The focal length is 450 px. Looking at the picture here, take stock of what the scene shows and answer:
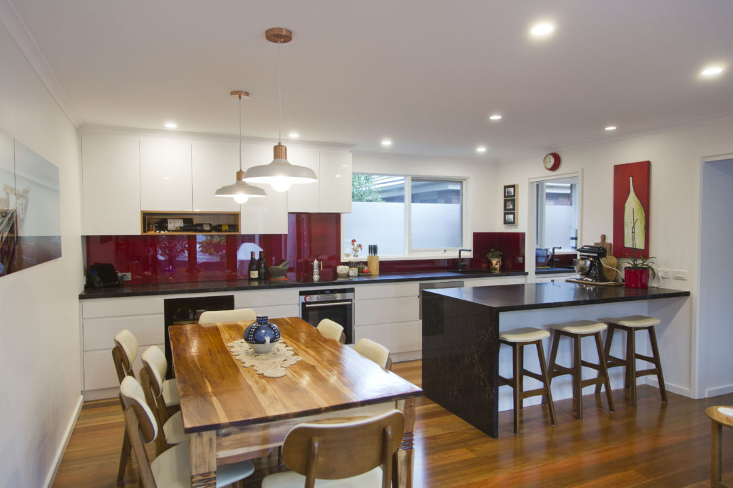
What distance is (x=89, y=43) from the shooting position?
2219 millimetres

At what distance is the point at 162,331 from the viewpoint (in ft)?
13.4

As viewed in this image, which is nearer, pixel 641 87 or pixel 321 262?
pixel 641 87

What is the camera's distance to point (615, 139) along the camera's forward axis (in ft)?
15.0

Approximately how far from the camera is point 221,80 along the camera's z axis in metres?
2.78

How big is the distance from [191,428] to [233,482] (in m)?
0.52

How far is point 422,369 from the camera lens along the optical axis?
13.3 feet

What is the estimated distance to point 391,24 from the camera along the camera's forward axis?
2.03 metres

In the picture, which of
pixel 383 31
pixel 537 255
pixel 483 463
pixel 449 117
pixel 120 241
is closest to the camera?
pixel 383 31

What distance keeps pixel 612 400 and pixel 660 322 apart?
91 centimetres

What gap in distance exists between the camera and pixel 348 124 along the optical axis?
3996 millimetres

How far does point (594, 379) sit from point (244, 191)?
309 cm

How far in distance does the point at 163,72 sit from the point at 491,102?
223 centimetres

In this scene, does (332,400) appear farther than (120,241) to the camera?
No

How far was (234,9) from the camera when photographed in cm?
189

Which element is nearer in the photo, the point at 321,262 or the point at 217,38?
the point at 217,38

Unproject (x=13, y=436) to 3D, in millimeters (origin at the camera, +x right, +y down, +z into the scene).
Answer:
(-1546, 845, 1964)

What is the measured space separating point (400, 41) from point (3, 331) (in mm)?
2191

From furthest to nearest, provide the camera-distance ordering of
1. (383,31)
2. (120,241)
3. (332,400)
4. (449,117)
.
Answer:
1. (120,241)
2. (449,117)
3. (383,31)
4. (332,400)

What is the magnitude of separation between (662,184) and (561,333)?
177 cm

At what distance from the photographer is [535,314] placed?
371 cm

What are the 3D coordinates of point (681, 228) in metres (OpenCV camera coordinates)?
(2.81, -0.14, 4.00)

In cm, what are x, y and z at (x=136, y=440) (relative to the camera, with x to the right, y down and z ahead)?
(-88, 76, 172)
